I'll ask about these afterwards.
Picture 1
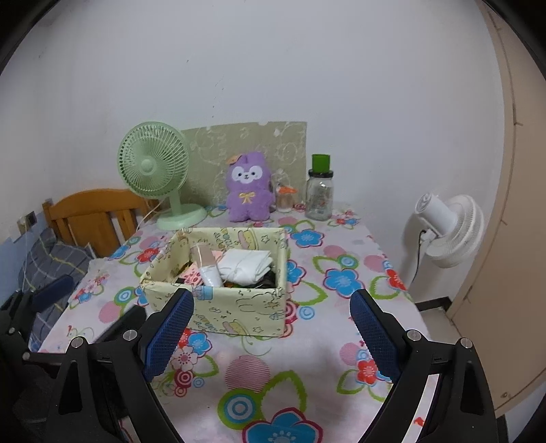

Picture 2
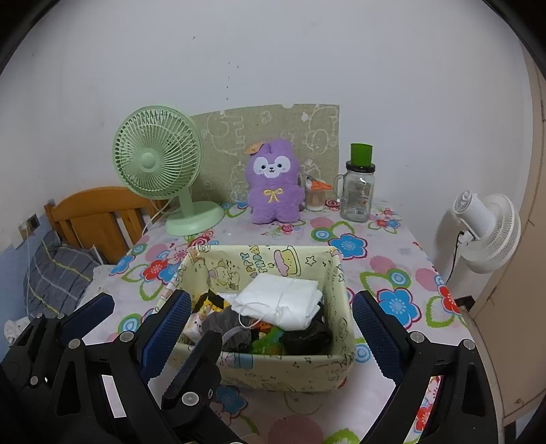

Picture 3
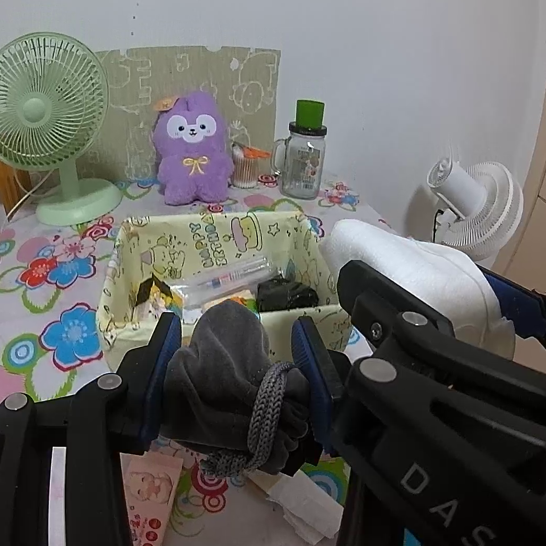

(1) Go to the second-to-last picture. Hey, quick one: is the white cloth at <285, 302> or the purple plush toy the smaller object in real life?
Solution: The white cloth.
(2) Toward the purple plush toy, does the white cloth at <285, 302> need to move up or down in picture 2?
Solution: Up.
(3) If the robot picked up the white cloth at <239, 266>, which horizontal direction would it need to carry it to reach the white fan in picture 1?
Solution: Right.
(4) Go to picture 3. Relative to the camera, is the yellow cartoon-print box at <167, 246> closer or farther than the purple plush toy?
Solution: Closer.
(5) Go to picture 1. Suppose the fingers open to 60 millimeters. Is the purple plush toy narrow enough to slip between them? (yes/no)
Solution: No.
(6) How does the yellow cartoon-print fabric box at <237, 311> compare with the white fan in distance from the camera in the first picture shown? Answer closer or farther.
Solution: Closer.
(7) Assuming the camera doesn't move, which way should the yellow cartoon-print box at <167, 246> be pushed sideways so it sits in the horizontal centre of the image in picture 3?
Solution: Right.
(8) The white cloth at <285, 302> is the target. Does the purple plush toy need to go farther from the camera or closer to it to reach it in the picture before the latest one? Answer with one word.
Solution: Closer.
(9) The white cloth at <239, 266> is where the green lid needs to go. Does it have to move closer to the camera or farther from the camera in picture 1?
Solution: Closer.
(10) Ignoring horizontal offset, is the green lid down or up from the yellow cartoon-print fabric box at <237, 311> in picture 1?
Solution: Up.
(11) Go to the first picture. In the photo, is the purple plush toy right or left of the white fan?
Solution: Left.
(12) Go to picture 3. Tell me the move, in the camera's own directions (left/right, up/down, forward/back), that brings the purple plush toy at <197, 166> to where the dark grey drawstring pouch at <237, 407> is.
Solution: Right: 64 millimeters, down: 171 millimeters and back: 470 millimeters.
